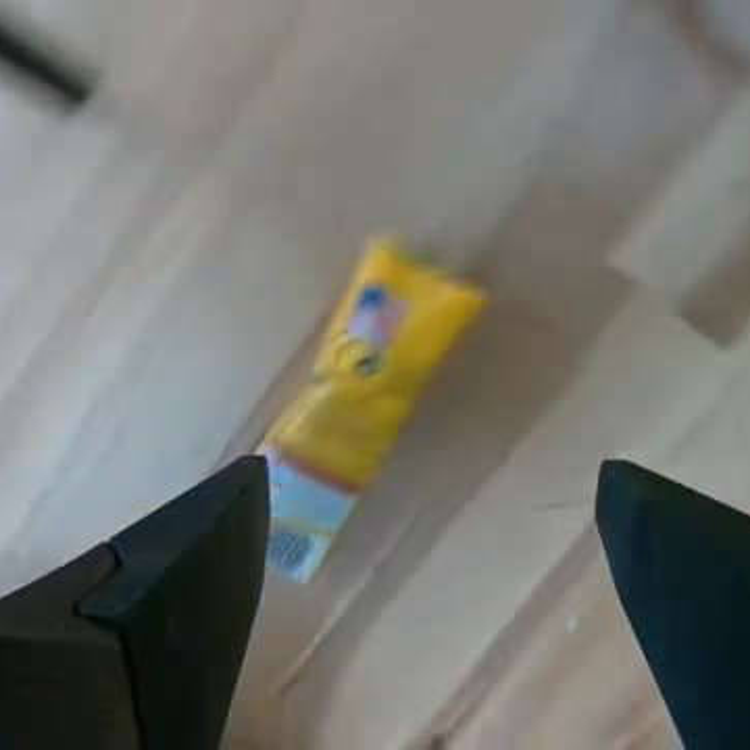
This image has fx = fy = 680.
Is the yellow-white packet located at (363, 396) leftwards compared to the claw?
yep
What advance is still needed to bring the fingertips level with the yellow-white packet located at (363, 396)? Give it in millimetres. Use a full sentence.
Along the tool axis, the yellow-white packet located at (363, 396) sits beyond the tool tip by 64 mm.
